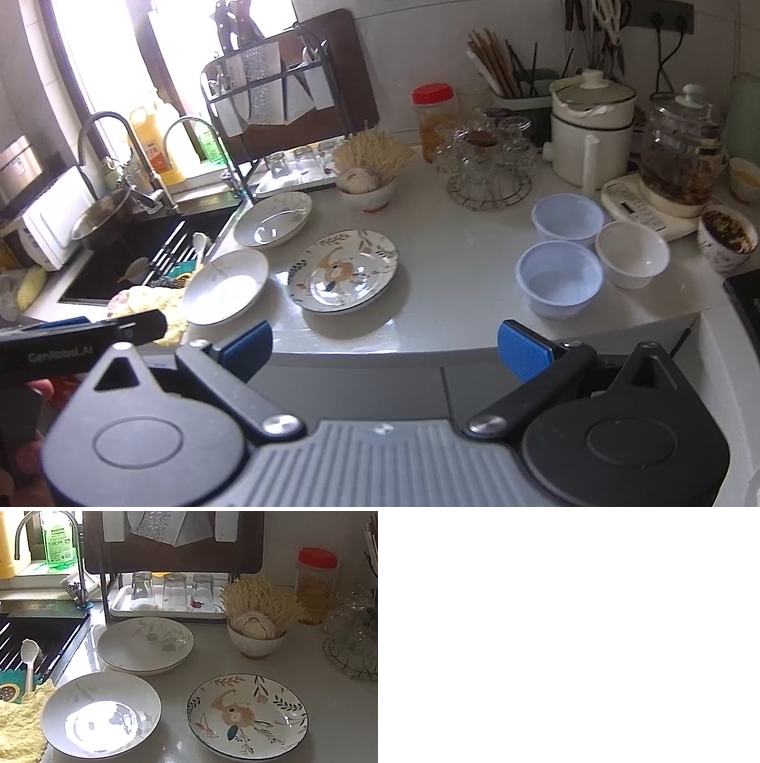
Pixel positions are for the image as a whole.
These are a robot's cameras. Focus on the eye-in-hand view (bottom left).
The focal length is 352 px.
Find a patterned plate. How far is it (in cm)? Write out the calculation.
Pixel: (247, 718)
Edge pixels: (186, 713), (308, 721)
Size in the image = sqrt((308 - 186)^2 + (721 - 713)^2) = 122 px
True size: about 18.4 cm
Depth = focal length * true size / size in the image = 352 * 18.4 / 122 = 53.1 cm
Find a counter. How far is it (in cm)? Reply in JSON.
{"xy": [343, 699], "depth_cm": 60.0}
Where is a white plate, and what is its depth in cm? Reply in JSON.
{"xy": [102, 720], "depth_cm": 52.2}
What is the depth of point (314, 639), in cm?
74.9
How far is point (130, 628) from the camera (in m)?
0.696
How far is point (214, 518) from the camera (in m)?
0.630
